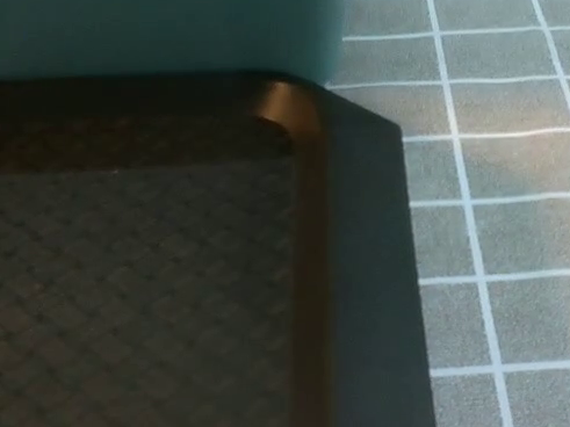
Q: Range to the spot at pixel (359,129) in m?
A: 0.362 metres
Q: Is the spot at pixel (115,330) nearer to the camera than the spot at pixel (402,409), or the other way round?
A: The spot at pixel (402,409)
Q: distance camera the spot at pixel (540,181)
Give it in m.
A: 0.368 metres
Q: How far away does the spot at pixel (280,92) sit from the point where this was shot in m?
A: 0.404 metres
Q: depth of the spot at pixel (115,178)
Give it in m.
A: 0.384 metres
